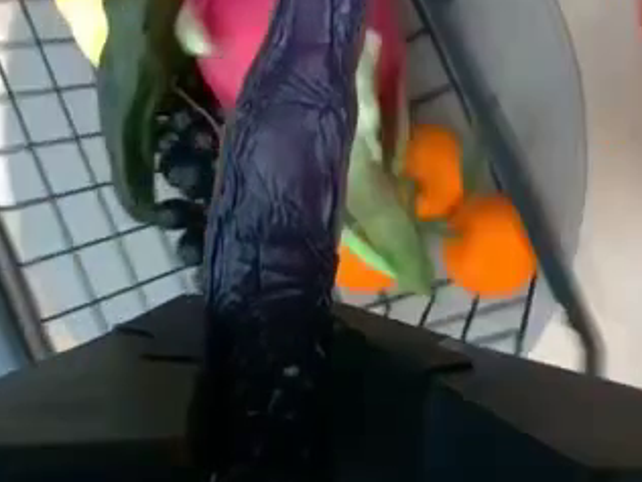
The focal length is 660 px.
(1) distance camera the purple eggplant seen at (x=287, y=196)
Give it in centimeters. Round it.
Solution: 9 centimeters
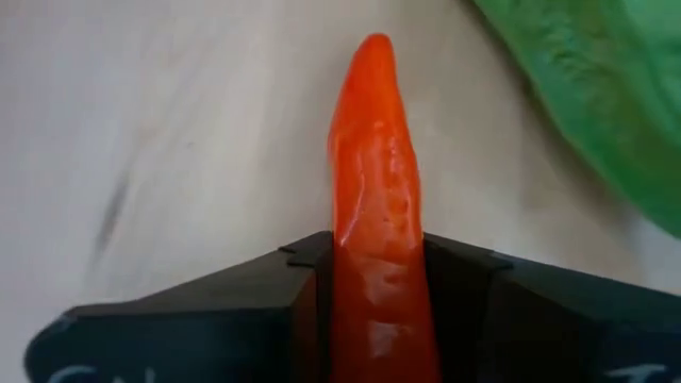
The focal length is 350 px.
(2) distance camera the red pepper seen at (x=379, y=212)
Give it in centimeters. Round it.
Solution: 9 centimeters
